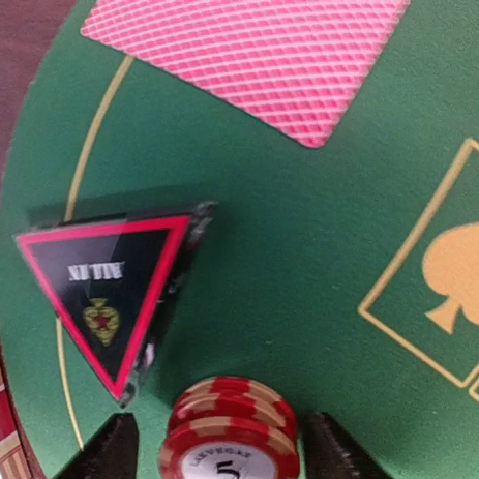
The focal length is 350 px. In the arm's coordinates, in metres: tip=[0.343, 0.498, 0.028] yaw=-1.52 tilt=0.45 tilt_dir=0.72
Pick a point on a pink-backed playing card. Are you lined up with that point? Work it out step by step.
Pink-backed playing card: pixel (291, 61)
Going straight down, the gripper lands at: (220, 433)
Error right in the image ~ 0.020 m
Error up in the image ~ 0.103 m
Image right, in the arm's axes = (cos(yaw), sin(yaw)) = (cos(-1.52), sin(-1.52)) = (0.051, -0.999)
Image up, in the arm's axes = (-sin(yaw), cos(yaw)) = (0.999, 0.051)
Move = error right * image right + error up * image up = 0.020 * (0.051, -0.999) + 0.103 * (0.999, 0.051) = (0.104, -0.015) m
Goal = tip + move = (0.343, 0.498) + (0.104, -0.015) = (0.447, 0.483) m
Length of the move = sqrt(0.104**2 + (-0.015)**2) = 0.105 m
Lined up (within 0.02 m)? 0.105 >= 0.02, so no
